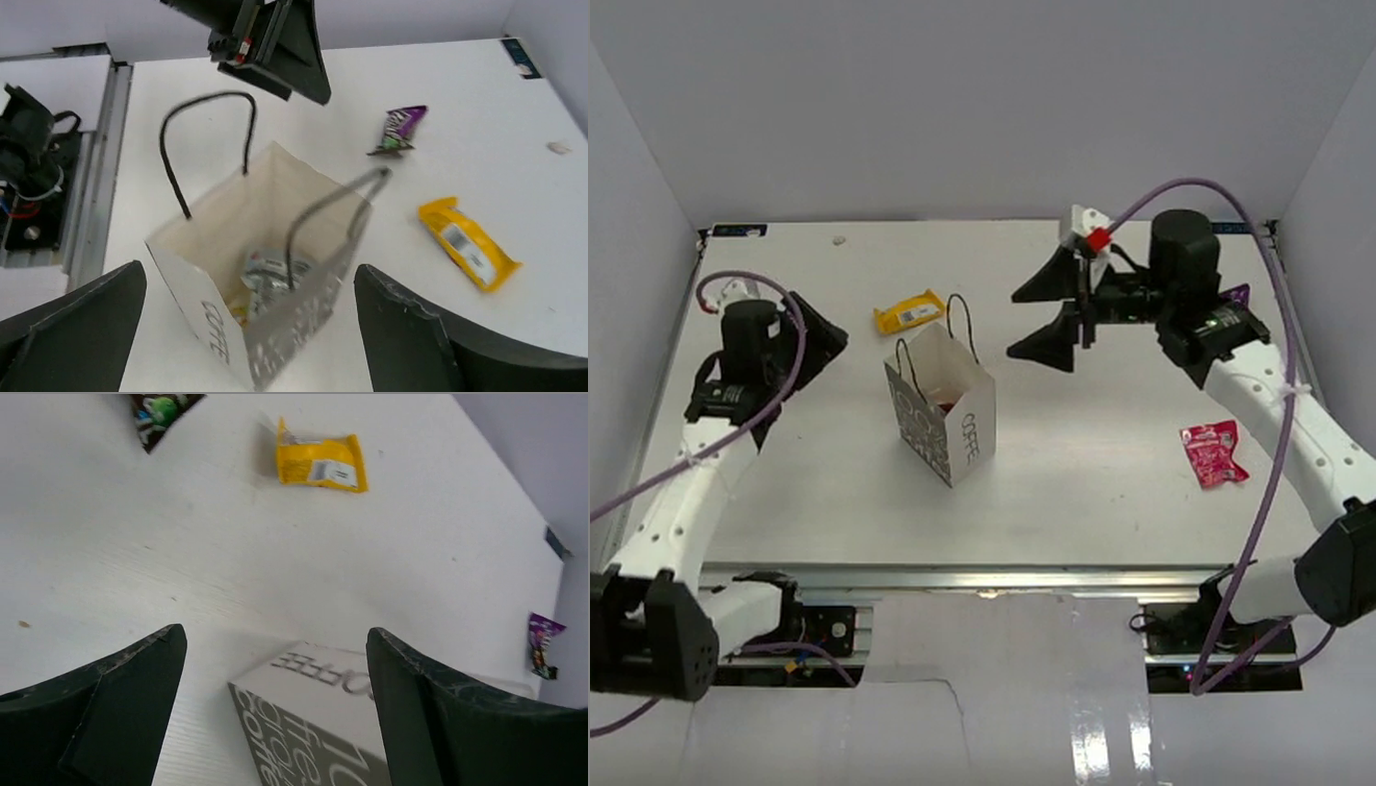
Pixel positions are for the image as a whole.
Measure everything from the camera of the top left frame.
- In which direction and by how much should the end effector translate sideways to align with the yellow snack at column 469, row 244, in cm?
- right: 24.8 cm
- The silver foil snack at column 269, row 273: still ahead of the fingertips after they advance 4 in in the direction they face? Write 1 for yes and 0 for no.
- 1
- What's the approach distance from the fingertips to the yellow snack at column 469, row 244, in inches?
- 8.4 in
